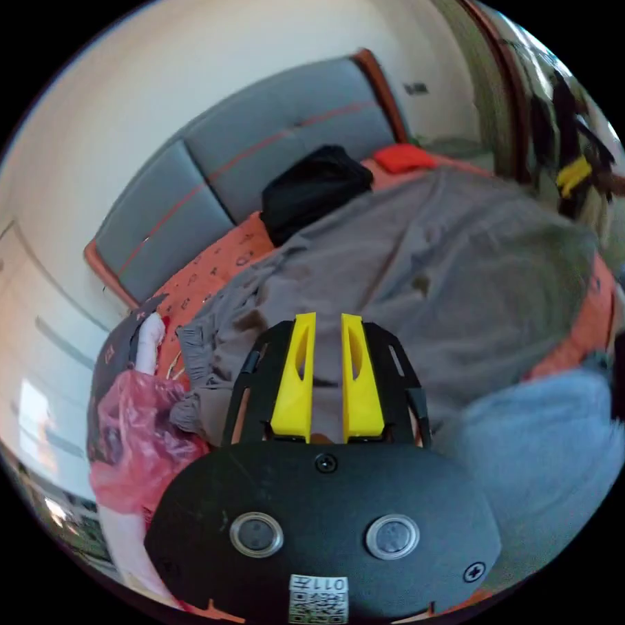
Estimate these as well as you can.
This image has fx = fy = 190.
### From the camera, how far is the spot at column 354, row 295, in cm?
36.0 cm.

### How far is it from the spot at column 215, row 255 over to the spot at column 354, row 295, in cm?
73.7 cm.

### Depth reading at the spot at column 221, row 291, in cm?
47.6 cm.

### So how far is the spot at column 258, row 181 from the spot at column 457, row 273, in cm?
91.7 cm.

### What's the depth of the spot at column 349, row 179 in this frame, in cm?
50.3 cm.

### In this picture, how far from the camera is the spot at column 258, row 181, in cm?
79.0 cm.

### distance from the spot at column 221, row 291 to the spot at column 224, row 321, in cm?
9.4 cm.

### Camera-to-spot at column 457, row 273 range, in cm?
28.6 cm.

